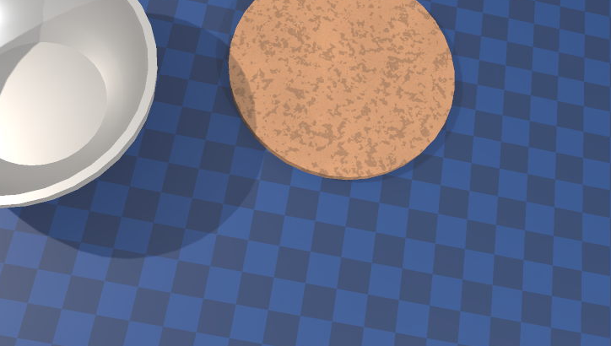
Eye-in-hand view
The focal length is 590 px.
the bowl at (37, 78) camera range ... 22.7 cm
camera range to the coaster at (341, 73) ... 24.3 cm
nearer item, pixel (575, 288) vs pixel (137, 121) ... Pixel (137, 121)
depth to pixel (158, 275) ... 21.6 cm
